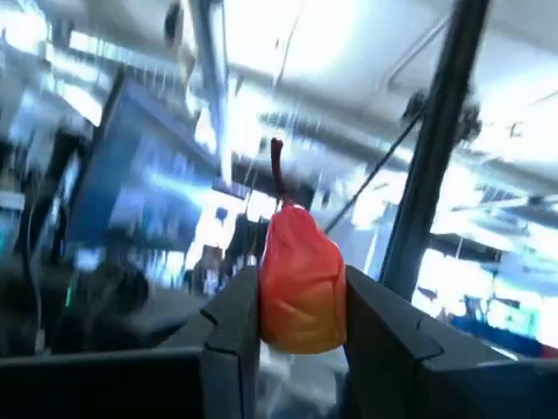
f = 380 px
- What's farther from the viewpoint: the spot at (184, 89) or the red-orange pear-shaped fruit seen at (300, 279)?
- The spot at (184, 89)
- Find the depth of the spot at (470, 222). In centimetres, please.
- 503.4 centimetres
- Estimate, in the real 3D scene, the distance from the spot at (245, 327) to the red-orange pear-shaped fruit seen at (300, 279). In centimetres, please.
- 2.1 centimetres
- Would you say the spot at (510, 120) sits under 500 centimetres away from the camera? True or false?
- True
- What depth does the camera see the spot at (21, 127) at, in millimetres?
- 4533 millimetres
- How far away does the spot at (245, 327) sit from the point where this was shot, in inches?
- 2.8 inches
